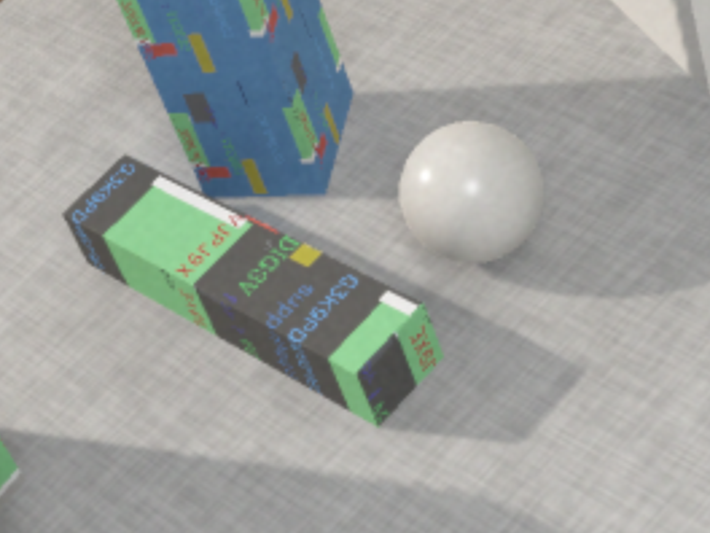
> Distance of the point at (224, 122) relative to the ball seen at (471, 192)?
Roughly 14.5 cm.
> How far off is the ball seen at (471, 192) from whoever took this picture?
Approximately 98.7 cm.
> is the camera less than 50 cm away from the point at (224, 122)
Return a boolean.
false
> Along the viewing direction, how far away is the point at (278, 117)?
Estimated at 105.3 cm.
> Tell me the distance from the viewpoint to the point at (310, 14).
Close to 107.5 cm.
